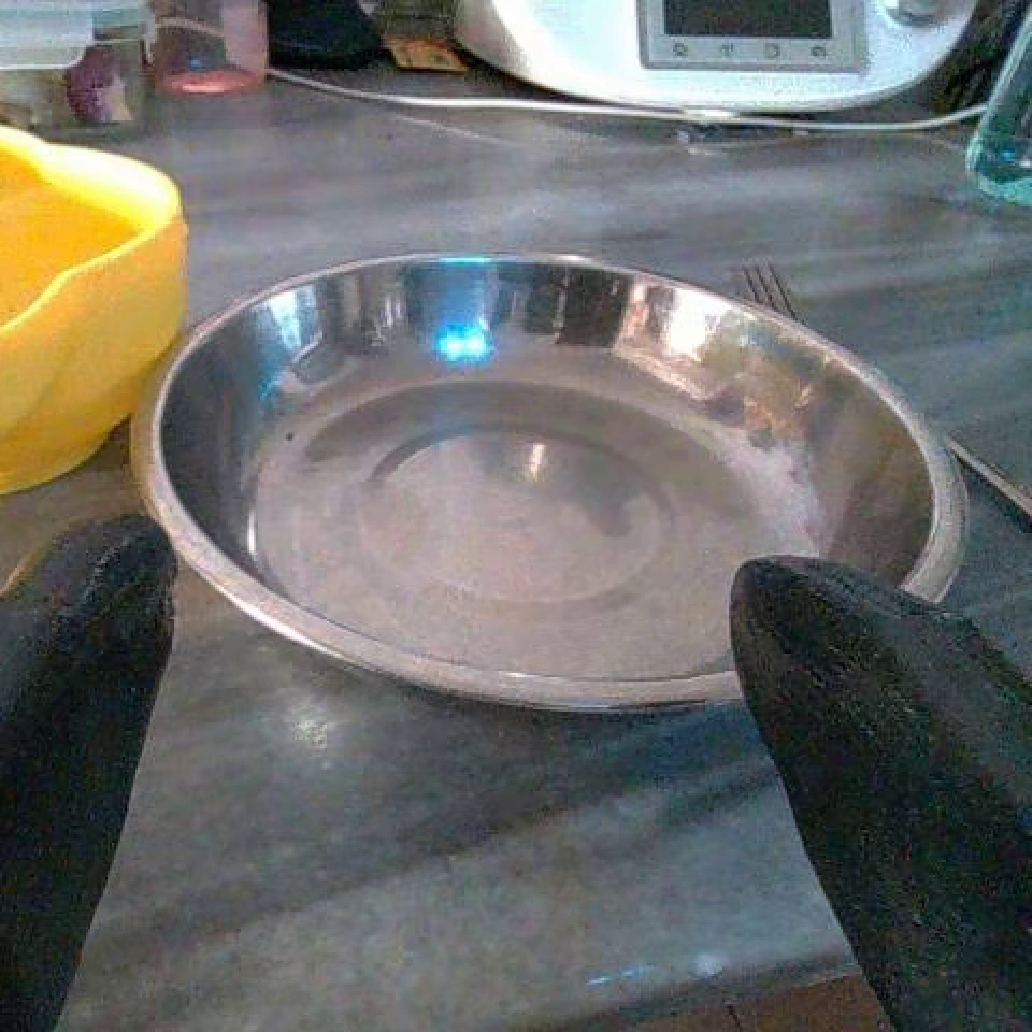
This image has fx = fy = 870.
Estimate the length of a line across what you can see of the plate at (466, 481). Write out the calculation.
Actual span ≈ 15.3 cm
Edges: (140, 477), (963, 489)
Apparent span = √((963 - 140)² + (489 - 477)²) = 823 px
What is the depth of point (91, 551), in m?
0.09
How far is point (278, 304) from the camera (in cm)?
21.0
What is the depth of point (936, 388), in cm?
24.8
